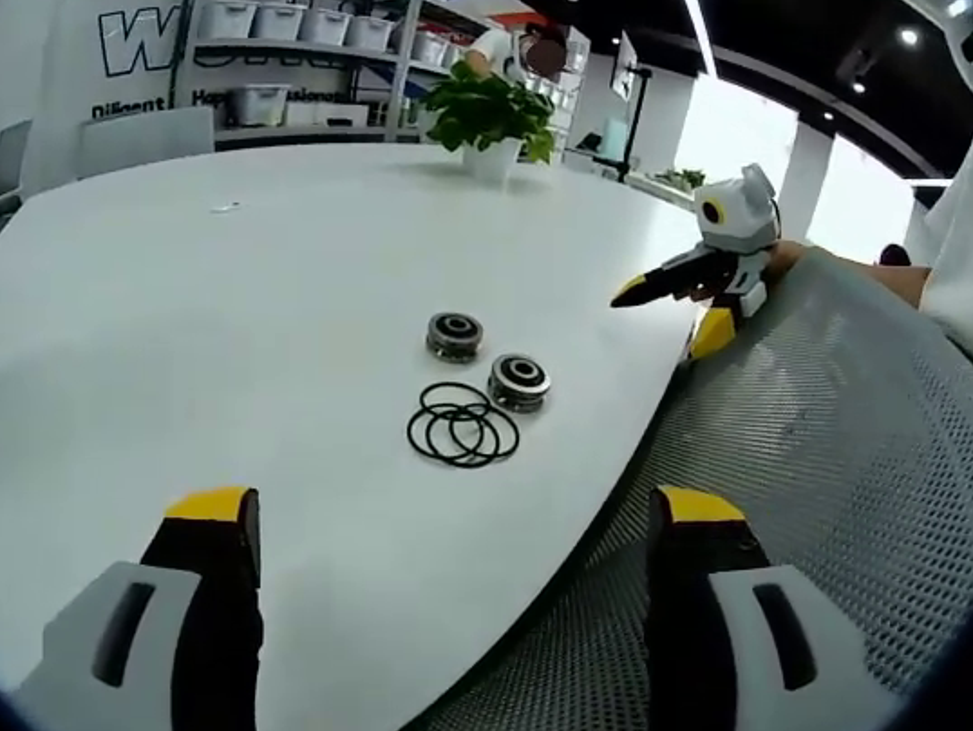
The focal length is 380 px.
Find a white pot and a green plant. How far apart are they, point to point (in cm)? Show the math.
White pot: pixel (491, 163), depth: about 91.6 cm
Green plant: pixel (491, 109), depth: about 81.6 cm
Difference in the image plane: about 10.6 cm
Depth difference = 91.6 - 81.6 = 10.0 cm
Total distance = sqrt(difference in the image plane^2 + depth difference^2) = sqrt(10.6^2 + 10.0^2) = 14.6 cm
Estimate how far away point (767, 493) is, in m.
0.132
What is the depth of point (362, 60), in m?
2.247
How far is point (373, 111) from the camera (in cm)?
262.9
